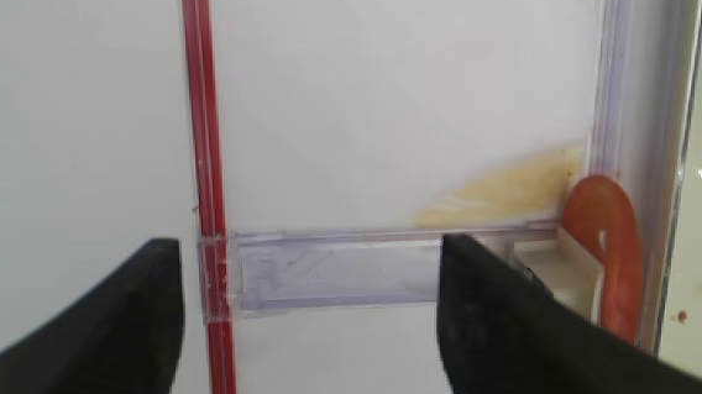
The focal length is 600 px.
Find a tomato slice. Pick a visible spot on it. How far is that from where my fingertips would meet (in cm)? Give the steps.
Where the fingertips would meet: pixel (313, 279), depth ≈ 12.1 cm
Tomato slice: pixel (598, 217), depth ≈ 23.0 cm
Forward = object depth - fingertip depth = 23.0 - 12.1 = 10.9 cm
Right of the fingertips ≈ 10.9 cm
Down from the fingertips ≈ 0.1 cm
Distance = √(forward² + right² + down²) = √(10.9² + 10.9² + 0.1²) = 15.4 cm
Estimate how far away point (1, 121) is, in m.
0.244
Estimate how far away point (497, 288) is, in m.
0.093
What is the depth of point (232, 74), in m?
0.242
